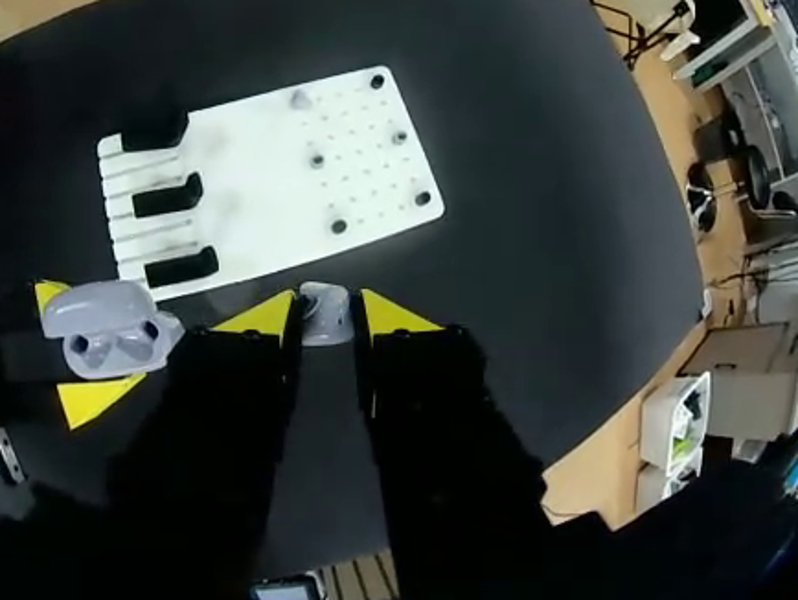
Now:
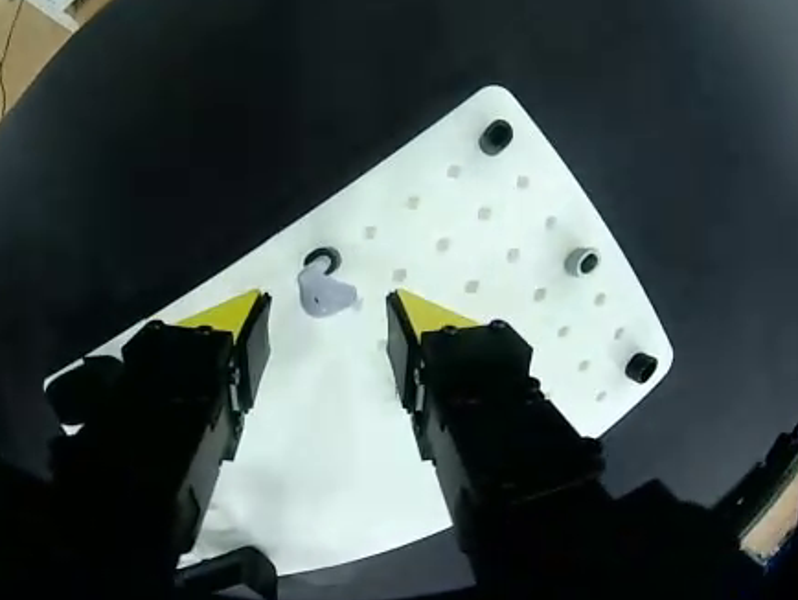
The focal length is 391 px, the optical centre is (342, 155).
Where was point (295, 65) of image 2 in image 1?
[307, 33]
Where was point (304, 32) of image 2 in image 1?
[315, 22]
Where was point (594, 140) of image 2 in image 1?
[421, 102]
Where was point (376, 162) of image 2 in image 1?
[327, 79]
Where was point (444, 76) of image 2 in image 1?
[365, 58]
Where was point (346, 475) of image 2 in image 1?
[273, 204]
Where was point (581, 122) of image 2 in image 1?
[418, 94]
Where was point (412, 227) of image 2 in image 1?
[335, 103]
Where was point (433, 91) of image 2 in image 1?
[359, 62]
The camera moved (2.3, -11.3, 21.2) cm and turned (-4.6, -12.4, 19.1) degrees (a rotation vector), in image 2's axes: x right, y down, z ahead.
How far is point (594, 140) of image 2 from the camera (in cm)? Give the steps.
Match in image 1: (421, 102)
Lens distortion: too large to triangulate
Depth ≈ 14.3 cm
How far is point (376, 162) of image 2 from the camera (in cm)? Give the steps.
Match in image 1: (327, 79)
Lens distortion: small
Corrected for the turn = (327, 79) rotated by (4.6, 12.4, -19.1) degrees = (381, 41)
Disparity in y = 41 − 162 = -121 px
Pixels from centre = 41 − 155 = -114 px
Depth = (focal length × move down − pixels from centre × move ahead) ÷ disparity = (391 × (-11.3) − (-114) × 21.2) ÷ (-121) = (-4418.3 − (-2416.8)) ÷ (-121) = -2001.5 ÷ (-121) = 16.5 cm
